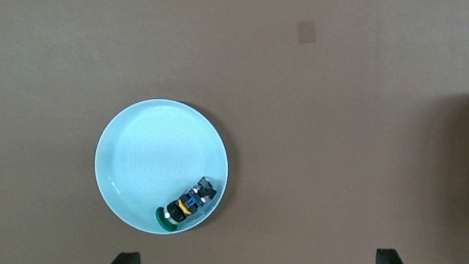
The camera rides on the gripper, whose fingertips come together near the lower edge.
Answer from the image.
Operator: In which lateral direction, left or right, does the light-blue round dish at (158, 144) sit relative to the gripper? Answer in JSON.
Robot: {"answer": "left"}
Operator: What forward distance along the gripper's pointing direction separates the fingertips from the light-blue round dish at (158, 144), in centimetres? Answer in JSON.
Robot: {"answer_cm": 38.5}
